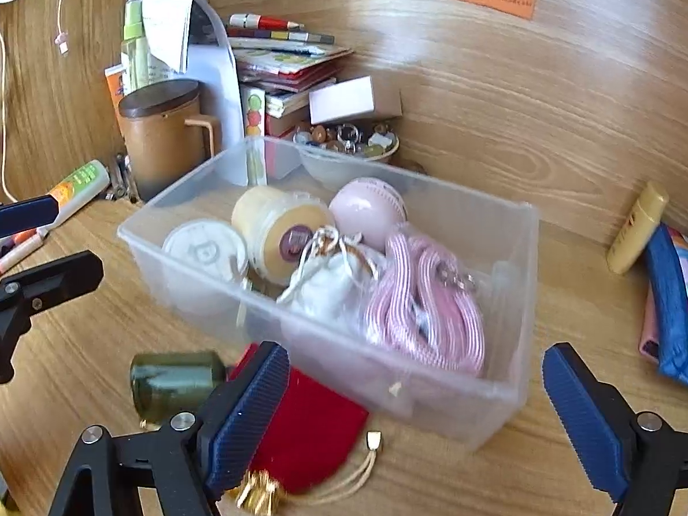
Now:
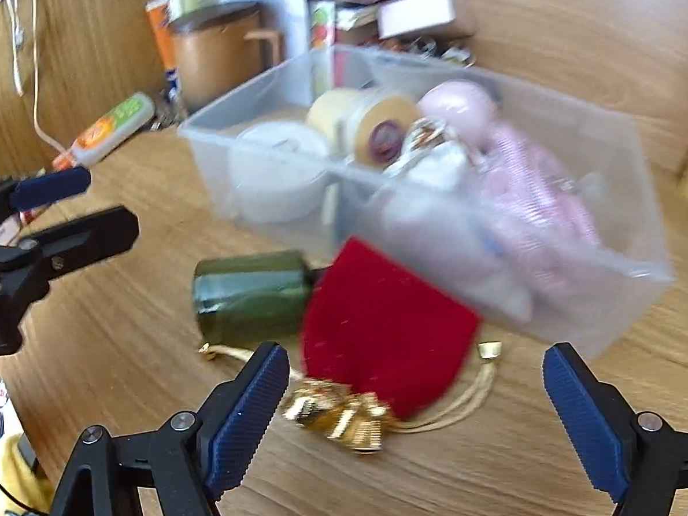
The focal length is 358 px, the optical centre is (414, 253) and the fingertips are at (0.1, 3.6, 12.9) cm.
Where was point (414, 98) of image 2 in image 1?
[329, 197]
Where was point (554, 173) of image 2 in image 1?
[450, 272]
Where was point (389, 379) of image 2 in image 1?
[285, 461]
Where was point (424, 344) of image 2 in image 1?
[314, 434]
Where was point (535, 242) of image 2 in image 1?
[403, 363]
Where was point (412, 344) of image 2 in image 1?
[304, 434]
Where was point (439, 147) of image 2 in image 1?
[335, 257]
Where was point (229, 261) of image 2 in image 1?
[158, 356]
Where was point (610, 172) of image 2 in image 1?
[518, 259]
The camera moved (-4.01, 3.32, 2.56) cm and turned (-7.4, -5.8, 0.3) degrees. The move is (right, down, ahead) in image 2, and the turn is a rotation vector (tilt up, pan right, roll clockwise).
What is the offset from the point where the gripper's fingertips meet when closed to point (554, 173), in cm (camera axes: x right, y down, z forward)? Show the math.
Match in image 1: (450, 272)
Lens distortion: too large to triangulate
Depth ≈ 21.3 cm
Right of the camera ≈ 9.0 cm
Down from the camera ≈ -5.2 cm
Offset = (right, down, depth) - fingertips = (9.0, -5.2, 21.3) - (0.1, 3.6, 12.9) = (8.9, -8.8, 8.4) cm
Between the fingers? no
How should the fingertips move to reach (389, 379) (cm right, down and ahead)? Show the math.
Match in image 1: (285, 461)
Lens distortion: too large to triangulate
Depth ≈ 14.4 cm
Right of the camera ≈ -1.0 cm
Down from the camera ≈ 5.3 cm
Offset = (right, down, depth) - fingertips = (-1.0, 5.3, 14.4) - (0.1, 3.6, 12.9) = (-1.1, 1.7, 1.5) cm
Between the fingers? no
